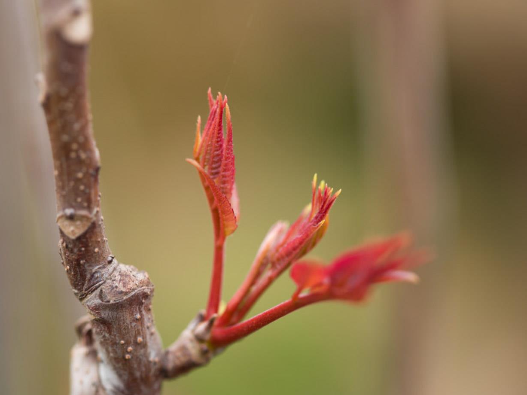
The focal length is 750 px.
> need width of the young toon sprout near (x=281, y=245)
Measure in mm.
42 mm
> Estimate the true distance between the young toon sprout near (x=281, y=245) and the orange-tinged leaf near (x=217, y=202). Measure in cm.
1.9 cm
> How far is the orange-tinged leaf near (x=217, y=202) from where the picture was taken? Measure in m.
0.131 m
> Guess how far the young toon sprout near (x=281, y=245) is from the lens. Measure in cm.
14.2 cm
